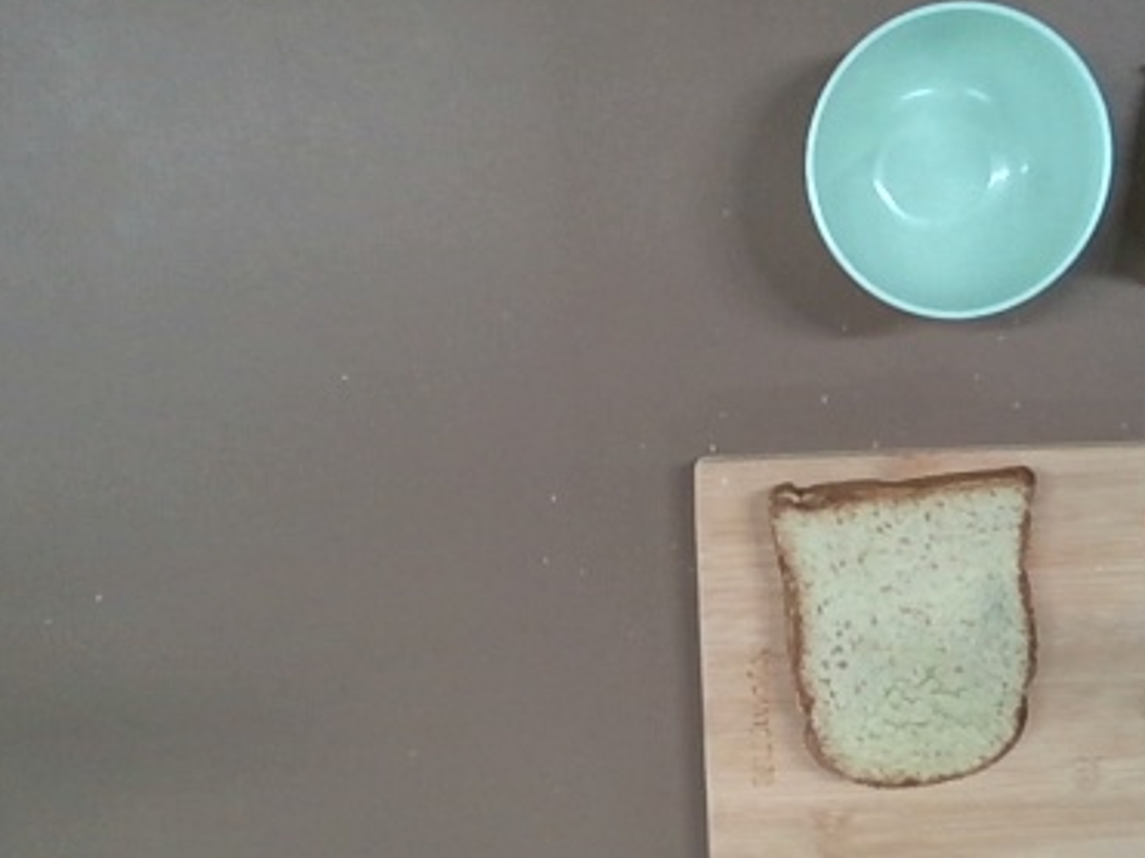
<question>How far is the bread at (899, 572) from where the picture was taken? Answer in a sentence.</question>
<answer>Its depth is about 0.538 m.</answer>
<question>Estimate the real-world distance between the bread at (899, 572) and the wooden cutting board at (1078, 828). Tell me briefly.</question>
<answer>0.156 m</answer>
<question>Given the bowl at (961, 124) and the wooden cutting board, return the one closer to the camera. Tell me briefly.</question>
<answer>Should be the bowl.</answer>
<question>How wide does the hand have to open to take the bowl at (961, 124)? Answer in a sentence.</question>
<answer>I'd put it at 0.118 m.</answer>
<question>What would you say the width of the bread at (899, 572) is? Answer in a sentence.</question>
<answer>I'd estimate 0.110 m.</answer>
